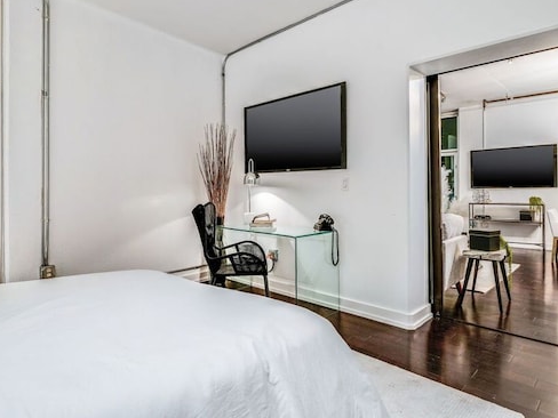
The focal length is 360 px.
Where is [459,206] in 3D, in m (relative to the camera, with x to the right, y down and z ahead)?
(3.20, -0.06, 6.69)

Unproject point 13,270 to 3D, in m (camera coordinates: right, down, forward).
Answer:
(-2.04, 0.47, 2.68)

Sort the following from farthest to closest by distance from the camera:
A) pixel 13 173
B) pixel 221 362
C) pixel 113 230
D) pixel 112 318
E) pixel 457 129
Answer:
pixel 457 129 → pixel 113 230 → pixel 13 173 → pixel 112 318 → pixel 221 362

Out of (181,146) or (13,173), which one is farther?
(181,146)

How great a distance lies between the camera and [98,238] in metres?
3.20

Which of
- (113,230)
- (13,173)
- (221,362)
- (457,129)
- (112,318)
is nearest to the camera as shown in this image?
(221,362)

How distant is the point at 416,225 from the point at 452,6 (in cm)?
162

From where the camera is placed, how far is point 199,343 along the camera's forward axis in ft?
3.74

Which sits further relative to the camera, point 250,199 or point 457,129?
point 457,129

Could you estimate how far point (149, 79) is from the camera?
11.6 ft

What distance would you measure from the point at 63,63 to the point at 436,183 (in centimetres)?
332

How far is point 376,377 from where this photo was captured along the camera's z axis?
2.17 meters

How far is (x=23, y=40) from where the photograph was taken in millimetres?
2650

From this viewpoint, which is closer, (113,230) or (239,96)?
(113,230)

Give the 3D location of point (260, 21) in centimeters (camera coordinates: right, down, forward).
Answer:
(-19, -183, 346)

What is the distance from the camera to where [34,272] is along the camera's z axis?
2.80 metres

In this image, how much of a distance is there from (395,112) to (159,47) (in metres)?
2.42

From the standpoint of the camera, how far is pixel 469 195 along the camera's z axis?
23.9ft

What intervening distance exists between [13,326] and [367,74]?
292 cm

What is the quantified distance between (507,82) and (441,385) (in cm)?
533

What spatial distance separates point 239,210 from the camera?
168 inches

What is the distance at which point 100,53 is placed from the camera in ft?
10.3

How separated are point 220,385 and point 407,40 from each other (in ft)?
9.15
